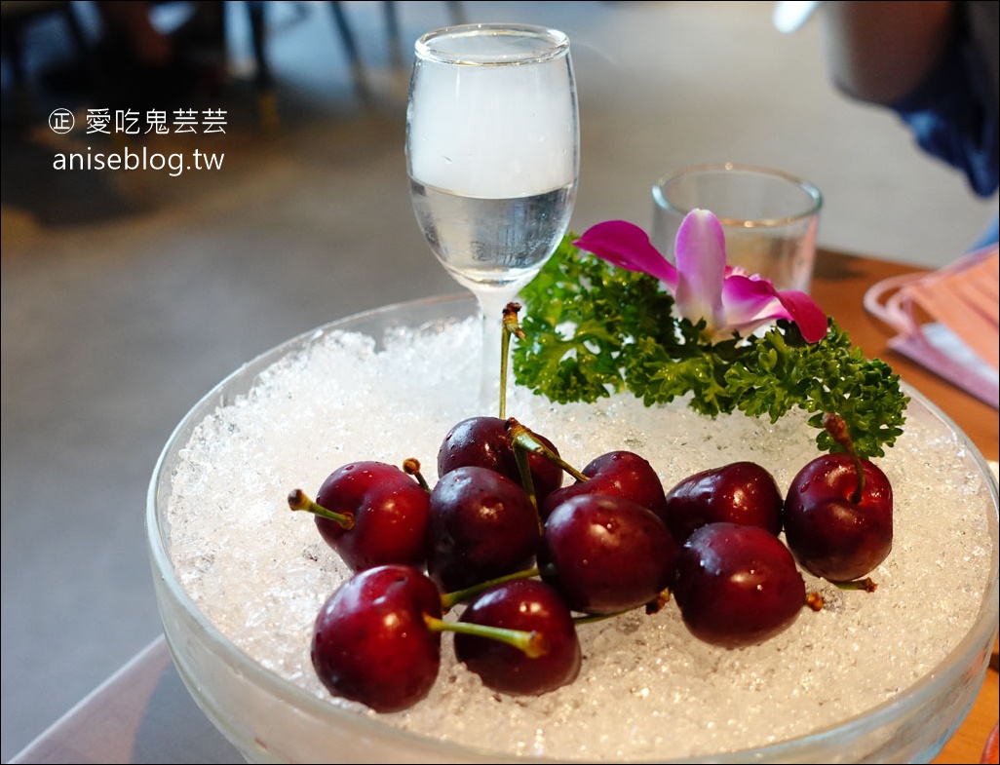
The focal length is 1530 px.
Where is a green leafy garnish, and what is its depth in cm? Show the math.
Location: (678, 360)
Opposite edges: (525, 315), (903, 411)
Apparent size = √((903 − 525)² + (411 − 315)²) = 390 px
Physical size ≈ 9.6 cm
Distance from the camera = focal length × physical size ÷ apparent size = 1530 × 9.6 ÷ 390 = 37.7 cm
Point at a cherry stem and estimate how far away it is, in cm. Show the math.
Location: (495, 633)
Opposite edges: (424, 619), (548, 646)
Apparent size = √((548 − 424)² + (646 − 619)²) = 127 px
Physical size ≈ 2.3 cm
Distance from the camera = focal length × physical size ÷ apparent size = 1530 × 2.3 ÷ 127 = 27.7 cm
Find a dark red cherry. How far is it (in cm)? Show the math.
Location: (379, 638)
Opposite edges: (363, 703), (398, 565)
Apparent size = √((398 − 363)² + (703 − 565)²) = 142 px
Physical size ≈ 2.6 cm
Distance from the camera = focal length × physical size ÷ apparent size = 1530 × 2.6 ÷ 142 = 28.0 cm
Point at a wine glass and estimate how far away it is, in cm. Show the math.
Location: (493, 159)
Opposite edges: (493, 24), (493, 399)
Apparent size = 399 − 24 = 375 px
Physical size ≈ 9.3 cm
Distance from the camera = focal length × physical size ÷ apparent size = 1530 × 9.3 ÷ 375 = 37.9 cm
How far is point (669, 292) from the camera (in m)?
0.389
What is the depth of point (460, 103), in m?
0.372
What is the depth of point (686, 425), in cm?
37.3
